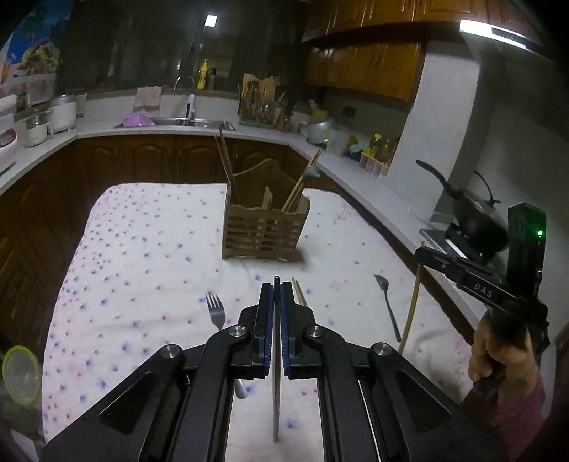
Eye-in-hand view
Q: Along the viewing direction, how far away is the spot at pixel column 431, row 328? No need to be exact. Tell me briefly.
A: That's 36 centimetres.
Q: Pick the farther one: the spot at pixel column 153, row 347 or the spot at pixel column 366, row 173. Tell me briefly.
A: The spot at pixel column 366, row 173 lies farther out.
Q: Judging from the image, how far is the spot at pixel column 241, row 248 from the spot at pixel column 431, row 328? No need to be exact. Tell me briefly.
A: ~45 centimetres
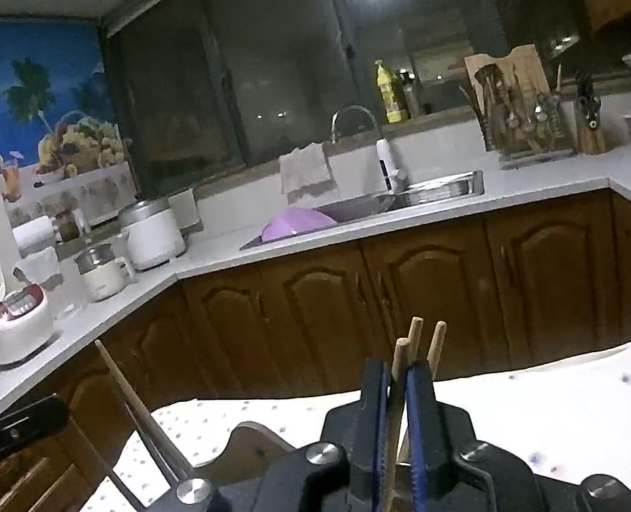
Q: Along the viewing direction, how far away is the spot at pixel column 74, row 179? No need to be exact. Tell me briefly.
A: That's 186 centimetres.
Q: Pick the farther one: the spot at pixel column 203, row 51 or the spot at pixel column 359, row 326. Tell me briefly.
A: The spot at pixel column 203, row 51 lies farther out.
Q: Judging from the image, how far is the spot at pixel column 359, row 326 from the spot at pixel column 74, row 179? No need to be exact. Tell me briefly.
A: ~162 centimetres
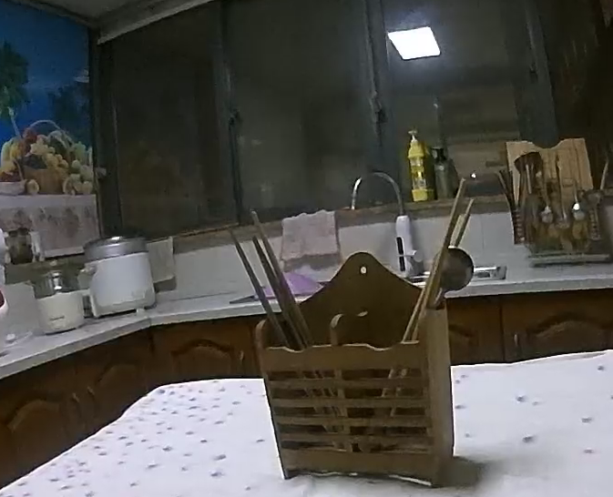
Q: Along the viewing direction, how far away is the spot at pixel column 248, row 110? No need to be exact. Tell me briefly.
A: That's 244 centimetres.
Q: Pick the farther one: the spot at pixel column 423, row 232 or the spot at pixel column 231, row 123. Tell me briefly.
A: The spot at pixel column 231, row 123 lies farther out.
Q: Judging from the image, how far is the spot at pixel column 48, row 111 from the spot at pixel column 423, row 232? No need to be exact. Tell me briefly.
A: ~174 centimetres
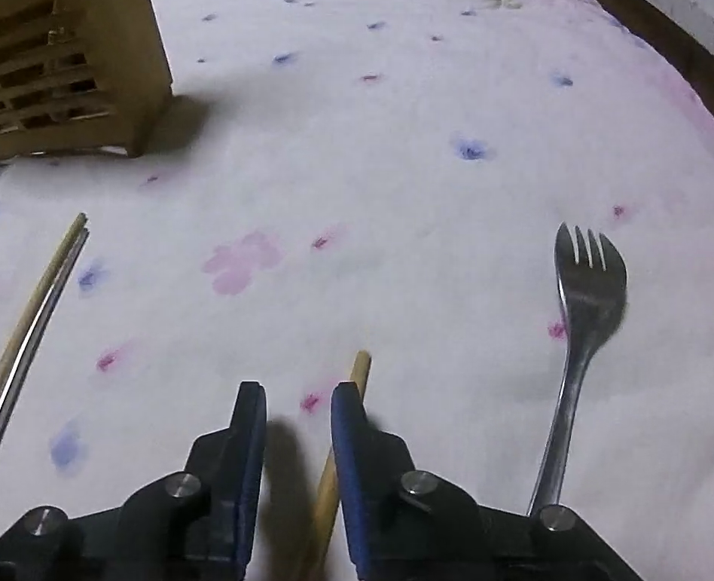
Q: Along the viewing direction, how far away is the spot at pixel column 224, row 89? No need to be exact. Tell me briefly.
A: That's 25 centimetres.
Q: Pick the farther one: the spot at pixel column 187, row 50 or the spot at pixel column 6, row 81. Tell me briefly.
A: The spot at pixel column 187, row 50 lies farther out.
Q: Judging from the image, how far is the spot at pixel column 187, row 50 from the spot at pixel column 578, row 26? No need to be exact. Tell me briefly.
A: ~29 centimetres
